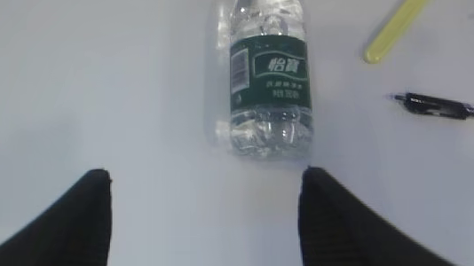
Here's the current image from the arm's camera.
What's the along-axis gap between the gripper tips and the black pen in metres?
0.227 m
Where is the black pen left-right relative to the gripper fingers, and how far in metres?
right: 0.176 m
